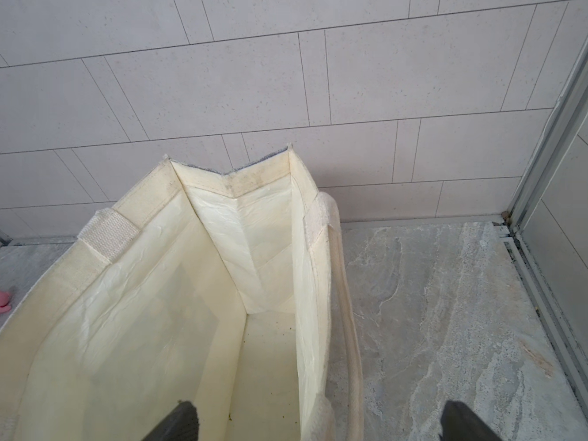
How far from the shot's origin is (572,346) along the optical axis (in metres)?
0.418

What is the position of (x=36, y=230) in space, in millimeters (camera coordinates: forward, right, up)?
(754, -599, -25)

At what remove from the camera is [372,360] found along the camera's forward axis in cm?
42.1

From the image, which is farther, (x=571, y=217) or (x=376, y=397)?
(x=571, y=217)

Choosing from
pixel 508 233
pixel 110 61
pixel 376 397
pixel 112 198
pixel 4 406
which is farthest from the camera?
pixel 112 198

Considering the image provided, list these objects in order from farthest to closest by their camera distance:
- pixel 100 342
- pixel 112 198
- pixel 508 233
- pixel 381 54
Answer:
pixel 112 198
pixel 508 233
pixel 381 54
pixel 100 342

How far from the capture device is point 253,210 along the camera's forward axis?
1.092ft

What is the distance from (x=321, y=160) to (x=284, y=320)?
27.4cm

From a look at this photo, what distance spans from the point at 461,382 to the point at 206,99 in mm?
550

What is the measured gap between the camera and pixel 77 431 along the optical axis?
23.6cm

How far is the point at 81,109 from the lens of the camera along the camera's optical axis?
54.0 cm

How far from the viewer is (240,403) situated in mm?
404

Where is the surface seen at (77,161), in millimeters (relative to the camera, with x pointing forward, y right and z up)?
(610, -404, 101)

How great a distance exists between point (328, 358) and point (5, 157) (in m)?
0.745

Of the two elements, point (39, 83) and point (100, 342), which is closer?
point (100, 342)

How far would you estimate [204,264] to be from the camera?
15.35 inches

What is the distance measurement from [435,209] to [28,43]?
0.719 meters

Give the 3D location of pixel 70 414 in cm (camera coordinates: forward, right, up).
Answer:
(23.4, -17.1, -14.0)

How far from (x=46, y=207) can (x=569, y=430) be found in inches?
38.81

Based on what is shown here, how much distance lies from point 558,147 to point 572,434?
1.292 ft

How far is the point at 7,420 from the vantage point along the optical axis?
19.0cm

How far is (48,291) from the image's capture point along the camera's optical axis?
9.54 inches

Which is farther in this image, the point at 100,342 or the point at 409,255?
the point at 409,255
